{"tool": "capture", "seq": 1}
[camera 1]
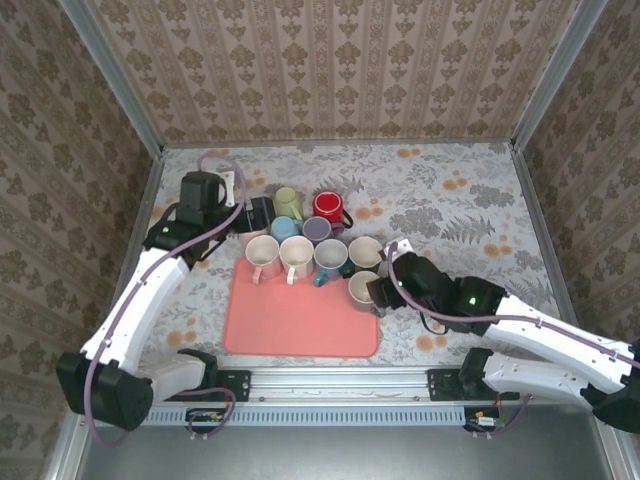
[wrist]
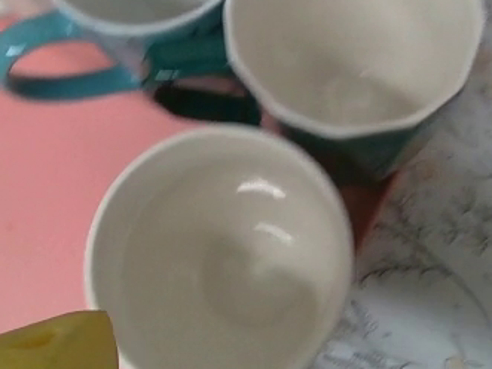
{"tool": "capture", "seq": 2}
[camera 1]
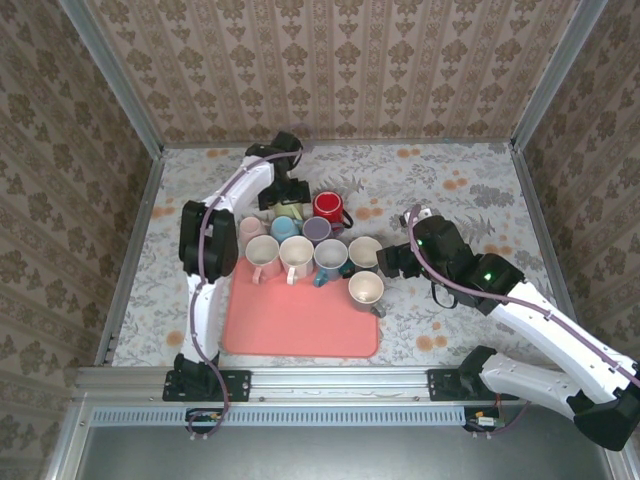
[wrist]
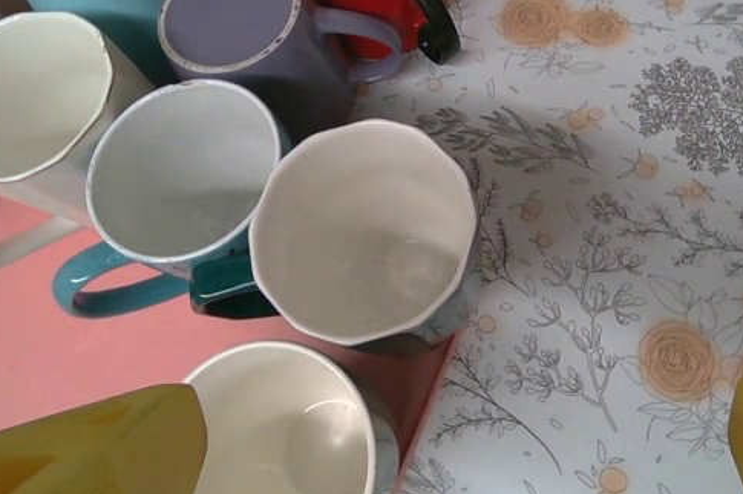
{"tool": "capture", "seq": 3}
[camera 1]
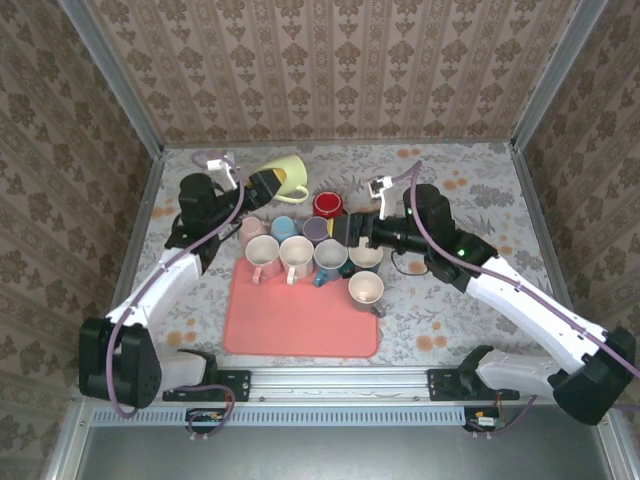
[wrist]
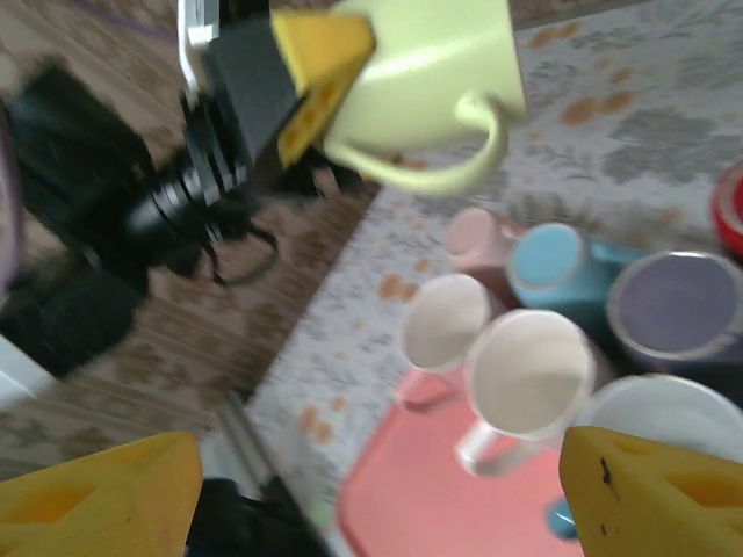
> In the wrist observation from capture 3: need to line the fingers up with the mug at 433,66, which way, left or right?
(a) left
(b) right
b
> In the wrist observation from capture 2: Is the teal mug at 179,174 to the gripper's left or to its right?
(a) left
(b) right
a
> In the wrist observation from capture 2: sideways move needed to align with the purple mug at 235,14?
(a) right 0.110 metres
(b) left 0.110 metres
b
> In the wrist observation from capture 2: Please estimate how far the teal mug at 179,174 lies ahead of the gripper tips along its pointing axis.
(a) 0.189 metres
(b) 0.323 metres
a
